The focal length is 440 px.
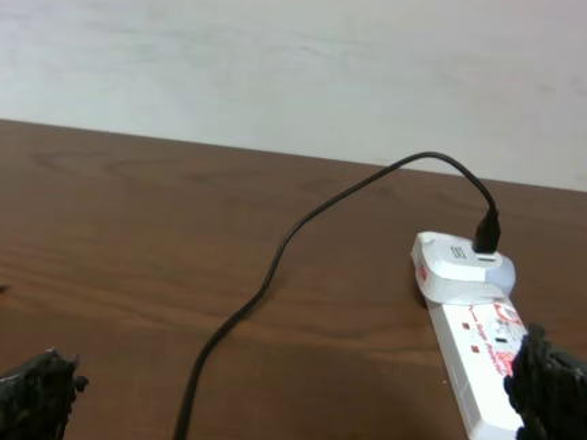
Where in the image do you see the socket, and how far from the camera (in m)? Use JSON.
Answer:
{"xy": [477, 341], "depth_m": 0.307}

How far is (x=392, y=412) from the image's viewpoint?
0.278m

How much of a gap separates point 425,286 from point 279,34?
1.190 ft

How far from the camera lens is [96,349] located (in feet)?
0.971

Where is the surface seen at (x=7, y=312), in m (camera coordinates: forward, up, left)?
(0.315, -0.068, 0.210)

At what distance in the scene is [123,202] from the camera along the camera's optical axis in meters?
0.460

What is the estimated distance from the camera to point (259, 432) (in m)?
0.257

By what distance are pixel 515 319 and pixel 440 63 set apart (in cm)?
35.1

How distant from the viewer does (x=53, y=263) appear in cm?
36.6

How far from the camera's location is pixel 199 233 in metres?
0.425

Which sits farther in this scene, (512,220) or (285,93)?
(285,93)

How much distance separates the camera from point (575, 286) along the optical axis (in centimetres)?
41.2

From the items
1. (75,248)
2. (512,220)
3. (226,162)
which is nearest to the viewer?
(75,248)

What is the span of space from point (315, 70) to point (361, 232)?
0.764 feet

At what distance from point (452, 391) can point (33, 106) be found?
2.044ft

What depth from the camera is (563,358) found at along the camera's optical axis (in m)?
0.083

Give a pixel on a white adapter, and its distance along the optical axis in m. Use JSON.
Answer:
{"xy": [463, 262], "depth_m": 0.334}

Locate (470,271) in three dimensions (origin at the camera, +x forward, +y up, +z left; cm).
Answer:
(32.9, -3.8, -13.0)

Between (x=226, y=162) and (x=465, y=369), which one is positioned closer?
(x=465, y=369)
